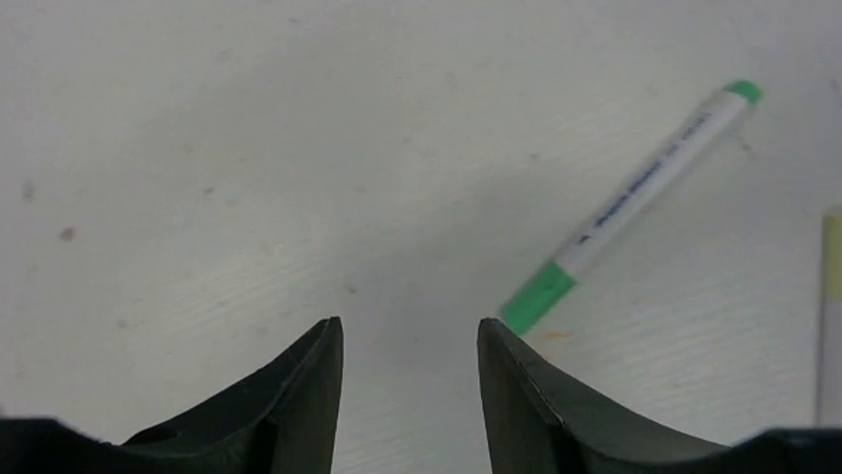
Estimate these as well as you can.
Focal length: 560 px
The left/right gap between the gripper fingers and the green cap @ (534, 300) measures 0.050 meters right.
The gripper's remaining advance to be level with the green cap @ (534, 300) is 0.046 meters.
